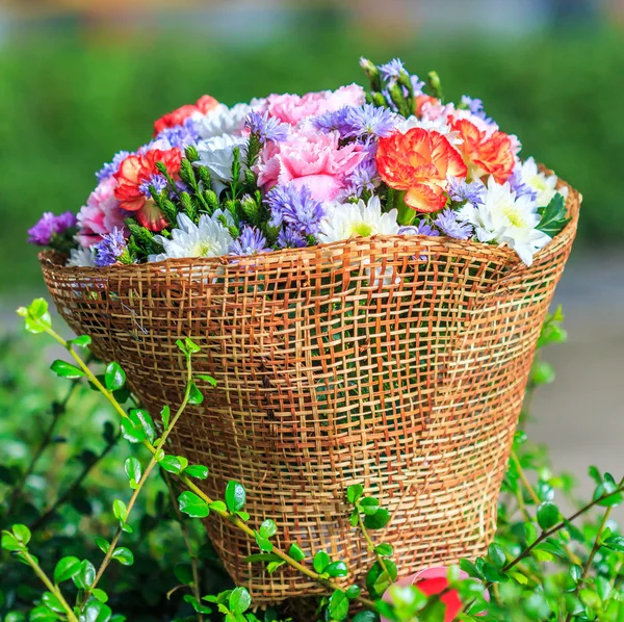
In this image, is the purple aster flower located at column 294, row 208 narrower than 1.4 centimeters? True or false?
False

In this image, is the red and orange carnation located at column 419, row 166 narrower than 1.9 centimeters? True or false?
False

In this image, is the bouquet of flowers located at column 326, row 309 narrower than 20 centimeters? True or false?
False

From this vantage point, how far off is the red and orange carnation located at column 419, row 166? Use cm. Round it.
72 centimeters

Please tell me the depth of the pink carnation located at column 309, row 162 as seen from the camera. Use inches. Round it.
29 inches

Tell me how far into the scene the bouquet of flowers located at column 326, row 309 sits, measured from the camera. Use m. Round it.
0.71 meters

